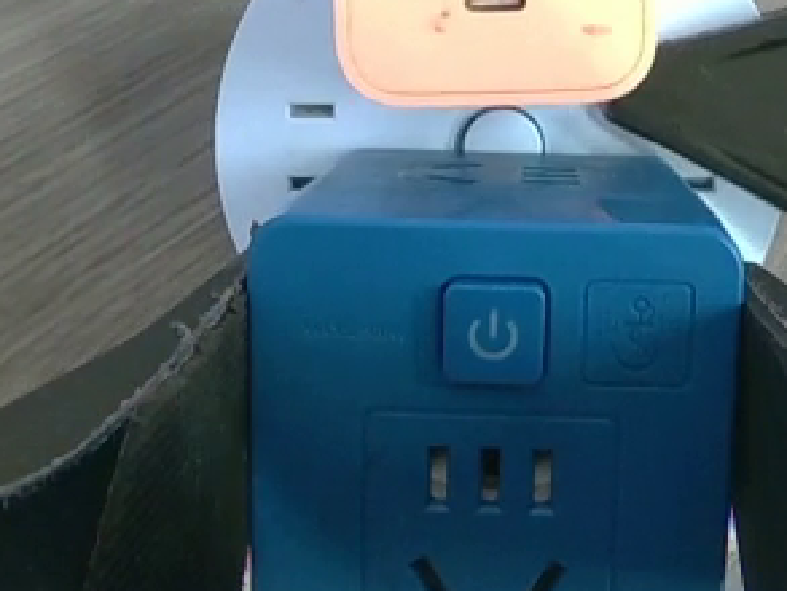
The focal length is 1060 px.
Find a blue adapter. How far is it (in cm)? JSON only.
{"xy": [492, 337], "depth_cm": 12.3}
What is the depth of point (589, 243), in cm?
12.4
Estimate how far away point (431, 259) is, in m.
0.12
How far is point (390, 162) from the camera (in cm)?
16.7
